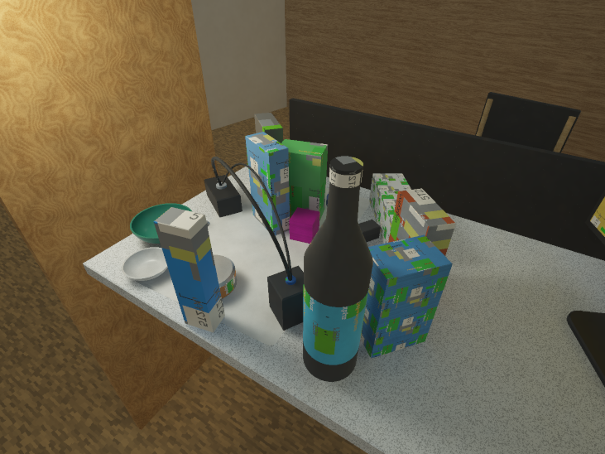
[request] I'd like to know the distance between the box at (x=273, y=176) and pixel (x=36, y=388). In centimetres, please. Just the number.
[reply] 145.0
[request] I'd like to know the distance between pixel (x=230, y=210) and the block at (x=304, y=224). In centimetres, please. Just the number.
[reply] 18.9
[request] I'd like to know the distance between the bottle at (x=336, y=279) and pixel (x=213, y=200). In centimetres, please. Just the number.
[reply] 48.1
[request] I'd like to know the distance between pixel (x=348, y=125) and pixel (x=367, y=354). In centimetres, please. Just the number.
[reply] 68.2
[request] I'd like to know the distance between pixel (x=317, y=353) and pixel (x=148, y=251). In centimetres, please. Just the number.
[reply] 38.5
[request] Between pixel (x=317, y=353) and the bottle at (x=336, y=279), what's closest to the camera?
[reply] bottle at (x=336, y=279)
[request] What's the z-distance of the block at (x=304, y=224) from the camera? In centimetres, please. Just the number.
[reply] 66.3
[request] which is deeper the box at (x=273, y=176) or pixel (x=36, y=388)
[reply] pixel (x=36, y=388)
